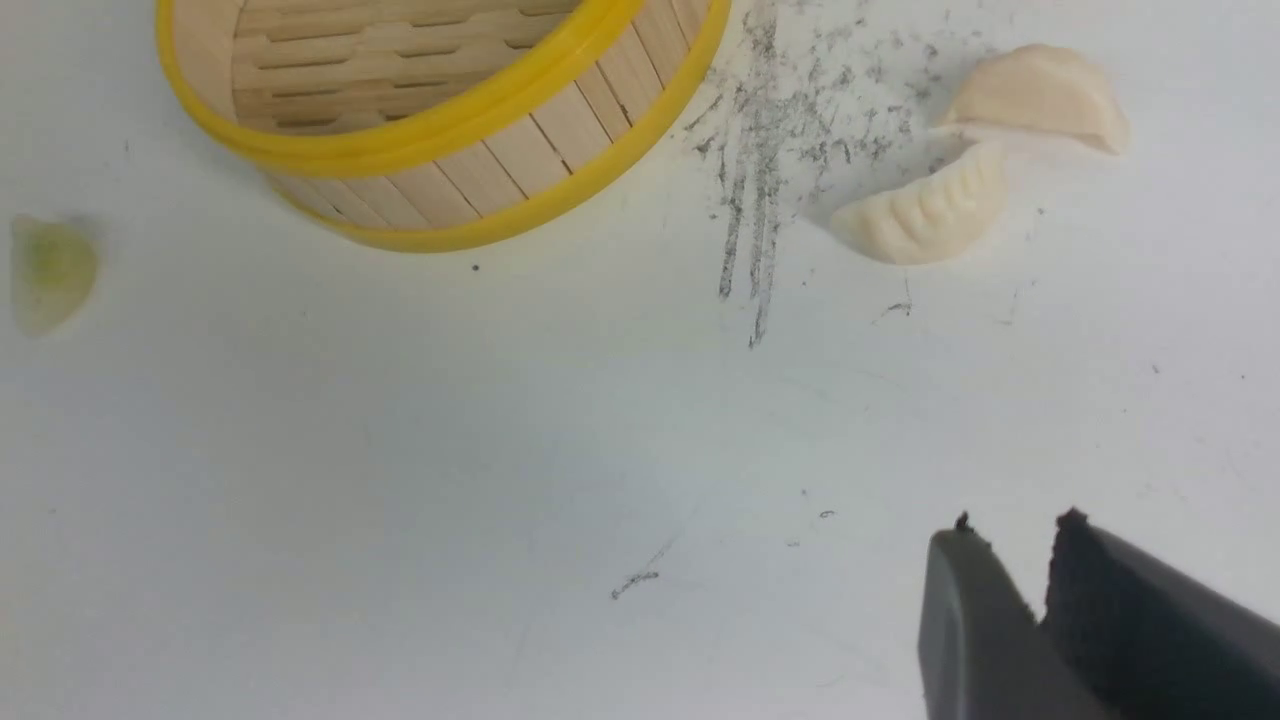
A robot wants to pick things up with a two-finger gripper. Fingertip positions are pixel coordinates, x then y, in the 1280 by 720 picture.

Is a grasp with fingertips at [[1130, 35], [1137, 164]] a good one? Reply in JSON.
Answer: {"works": false, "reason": "slips"}

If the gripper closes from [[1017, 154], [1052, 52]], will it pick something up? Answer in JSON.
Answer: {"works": true}

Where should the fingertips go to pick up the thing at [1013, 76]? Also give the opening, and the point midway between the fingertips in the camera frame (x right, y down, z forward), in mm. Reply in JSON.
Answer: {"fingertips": [[914, 78], [1178, 139]], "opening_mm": 85, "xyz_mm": [123, -88, 296]}

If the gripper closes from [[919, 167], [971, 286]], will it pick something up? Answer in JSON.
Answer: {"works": true}

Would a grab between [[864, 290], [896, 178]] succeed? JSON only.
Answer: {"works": true}

